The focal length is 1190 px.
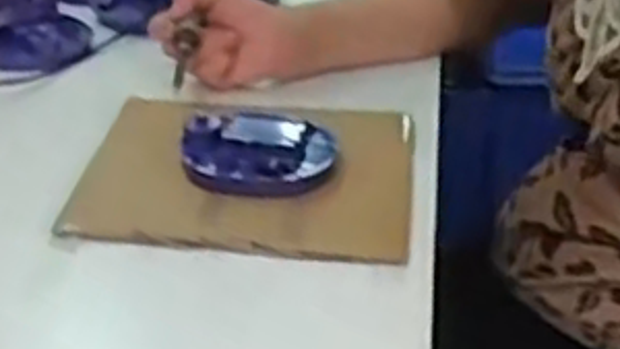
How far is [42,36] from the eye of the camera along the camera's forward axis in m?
1.01

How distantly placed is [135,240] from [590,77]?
13.03 inches

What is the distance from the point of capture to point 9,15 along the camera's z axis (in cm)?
102.0

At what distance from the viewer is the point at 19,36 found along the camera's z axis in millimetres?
1010

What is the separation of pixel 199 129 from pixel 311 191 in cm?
9.0

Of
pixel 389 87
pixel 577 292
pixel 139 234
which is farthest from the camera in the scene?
pixel 389 87

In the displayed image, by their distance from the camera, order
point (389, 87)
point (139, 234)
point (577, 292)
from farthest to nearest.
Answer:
point (389, 87) > point (577, 292) > point (139, 234)

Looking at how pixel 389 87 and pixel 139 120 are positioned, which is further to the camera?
pixel 389 87

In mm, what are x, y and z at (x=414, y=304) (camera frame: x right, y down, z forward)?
(63, 78, 720)

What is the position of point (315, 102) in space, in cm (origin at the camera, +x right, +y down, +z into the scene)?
(0.4, -5.6, 92.0)

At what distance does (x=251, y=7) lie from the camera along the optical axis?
946 millimetres

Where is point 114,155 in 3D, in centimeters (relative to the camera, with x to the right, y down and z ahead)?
(-13.4, -1.3, 80.7)

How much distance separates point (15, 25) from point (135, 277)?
1.219 feet

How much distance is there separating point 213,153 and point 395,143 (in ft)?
0.49

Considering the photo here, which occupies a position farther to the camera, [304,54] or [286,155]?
[304,54]

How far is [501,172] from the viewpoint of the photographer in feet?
4.61

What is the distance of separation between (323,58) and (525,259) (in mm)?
238

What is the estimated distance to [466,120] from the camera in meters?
1.38

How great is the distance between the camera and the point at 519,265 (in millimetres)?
893

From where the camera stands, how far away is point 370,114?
90.6cm

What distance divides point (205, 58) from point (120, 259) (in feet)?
0.84

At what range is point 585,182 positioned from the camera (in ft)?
2.85

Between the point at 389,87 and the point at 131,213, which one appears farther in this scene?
the point at 389,87
